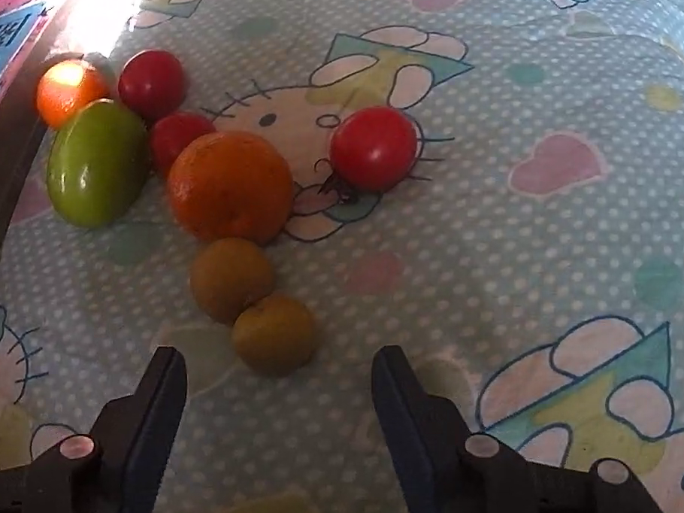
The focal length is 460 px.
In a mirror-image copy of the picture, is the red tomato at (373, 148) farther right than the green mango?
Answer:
no
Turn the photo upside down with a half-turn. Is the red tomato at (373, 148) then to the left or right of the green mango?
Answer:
left
